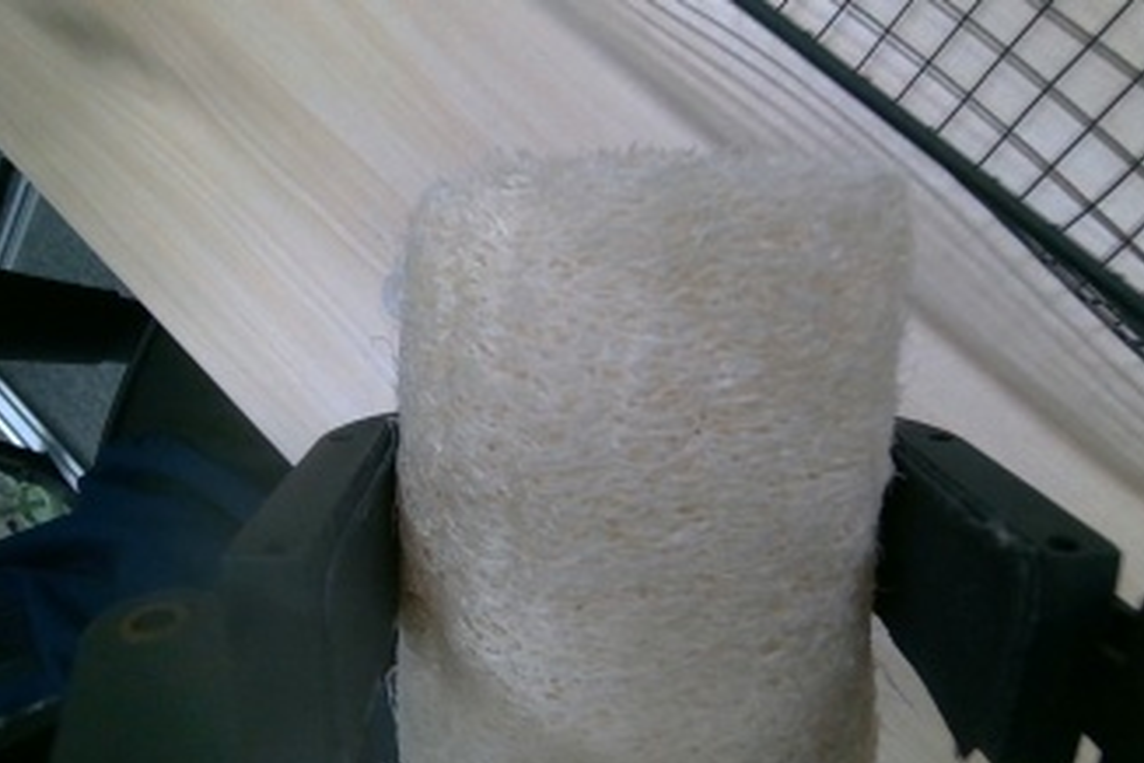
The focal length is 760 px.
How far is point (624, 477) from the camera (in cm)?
7.2
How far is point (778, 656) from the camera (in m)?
0.078
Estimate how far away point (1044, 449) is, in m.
0.196
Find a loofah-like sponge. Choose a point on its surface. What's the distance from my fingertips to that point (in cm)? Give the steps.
Where the fingertips would meet: pixel (622, 463), depth ≈ 11.2 cm
Loofah-like sponge: pixel (652, 292), depth ≈ 6.8 cm
Forward = object depth − fingertip depth = 6.8 − 11.2 = -4.4 cm
Right of the fingertips ≈ -0.1 cm
Down from the fingertips ≈ -1.8 cm
Distance = √(forward² + right² + down²) = √((-4.4)² + (-0.1)² + (-1.8)²) = 4.8 cm
